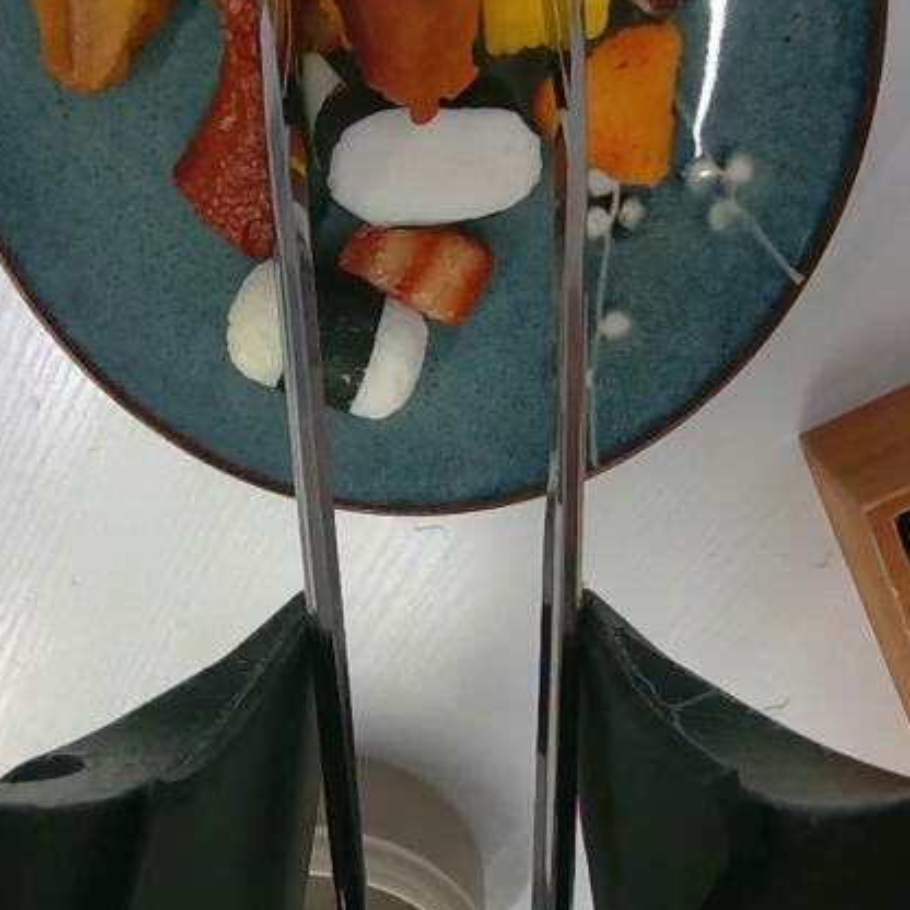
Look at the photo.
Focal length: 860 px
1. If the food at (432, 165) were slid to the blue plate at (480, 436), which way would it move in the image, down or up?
down
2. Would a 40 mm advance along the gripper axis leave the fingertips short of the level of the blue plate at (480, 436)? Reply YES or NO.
YES
